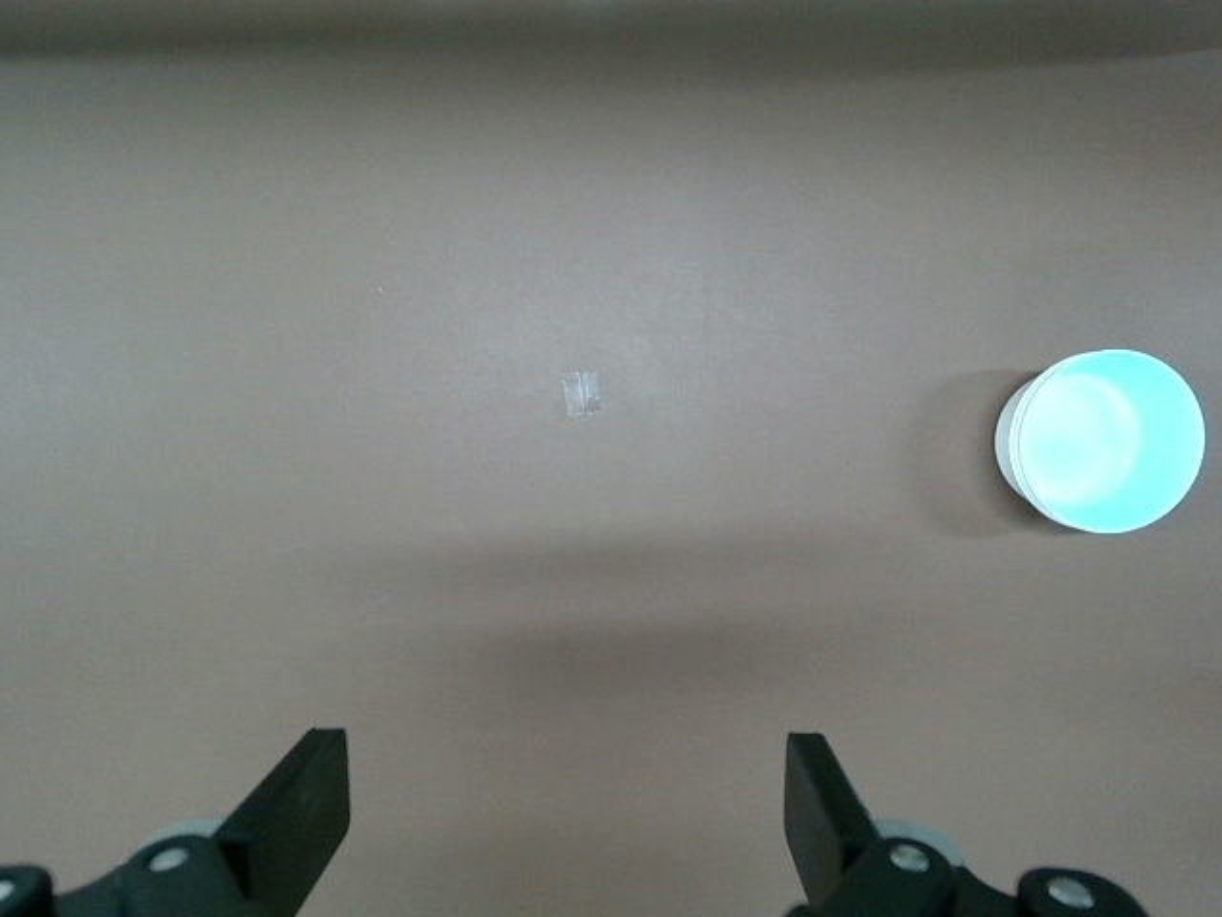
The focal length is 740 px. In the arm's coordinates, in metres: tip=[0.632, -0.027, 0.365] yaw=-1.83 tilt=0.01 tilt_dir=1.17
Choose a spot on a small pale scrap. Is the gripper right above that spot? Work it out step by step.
Small pale scrap: pixel (583, 400)
Where the gripper would land: (610, 509)
Offset right in the image ≈ -0.018 m
Offset up in the image ≈ 0.078 m
Image right, in the arm's axes = (cos(yaw), sin(yaw)) = (cos(-1.83), sin(-1.83)) = (-0.256, -0.967)
Image up, in the arm's axes = (-sin(yaw), cos(yaw)) = (0.967, -0.256)
Move = offset right * image right + offset up * image up = -0.018 * (-0.256, -0.967) + 0.078 * (0.967, -0.256) = (0.080, -0.003) m
Target = tip + move = (0.632, -0.027) + (0.080, -0.003) = (0.712, -0.030) m
Length of the move = sqrt(0.080^2 + (-0.003)^2) = 0.080 m
Lined up (within 0.02 m)? 0.080 >= 0.02, so no
